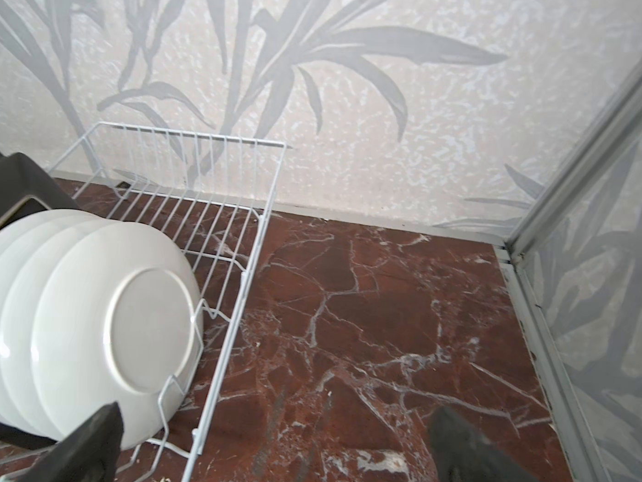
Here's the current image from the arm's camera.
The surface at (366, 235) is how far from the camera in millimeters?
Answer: about 545 mm
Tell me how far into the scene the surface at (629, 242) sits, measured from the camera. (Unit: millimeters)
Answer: about 435 mm
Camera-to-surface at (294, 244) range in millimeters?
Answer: about 512 mm
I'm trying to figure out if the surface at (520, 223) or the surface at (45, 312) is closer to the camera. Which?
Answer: the surface at (45, 312)
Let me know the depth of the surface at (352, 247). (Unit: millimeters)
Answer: about 525 mm
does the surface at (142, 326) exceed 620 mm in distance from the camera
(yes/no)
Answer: no
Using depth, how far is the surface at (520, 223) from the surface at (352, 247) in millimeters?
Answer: about 290 mm
